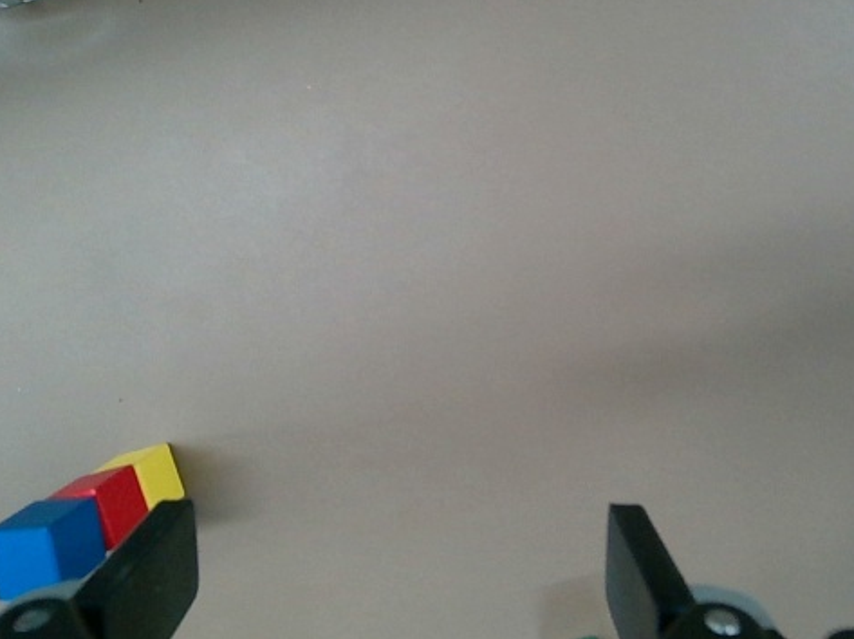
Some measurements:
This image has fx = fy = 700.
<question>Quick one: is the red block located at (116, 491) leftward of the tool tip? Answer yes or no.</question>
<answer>yes</answer>
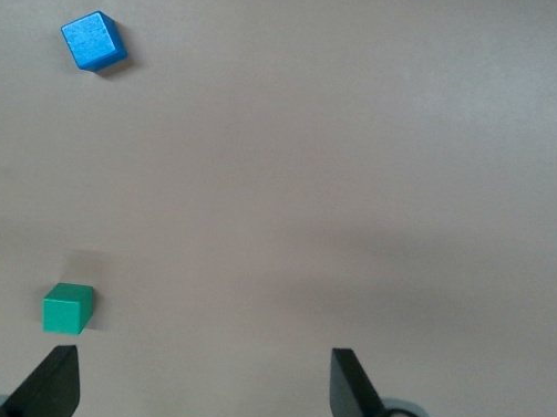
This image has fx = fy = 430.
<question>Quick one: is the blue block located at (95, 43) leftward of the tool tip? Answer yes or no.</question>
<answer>yes</answer>
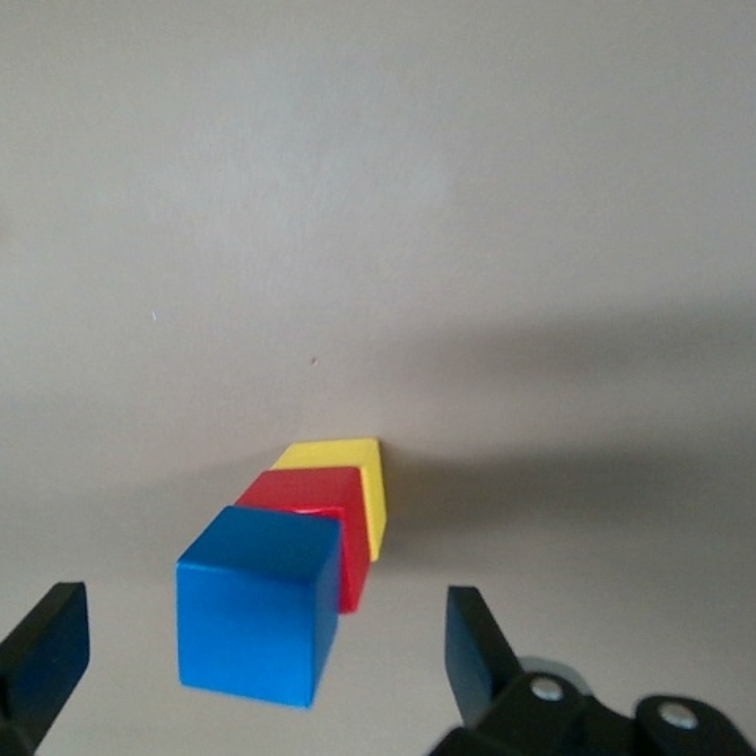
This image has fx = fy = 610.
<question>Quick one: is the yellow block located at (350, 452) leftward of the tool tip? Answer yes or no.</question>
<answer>no</answer>
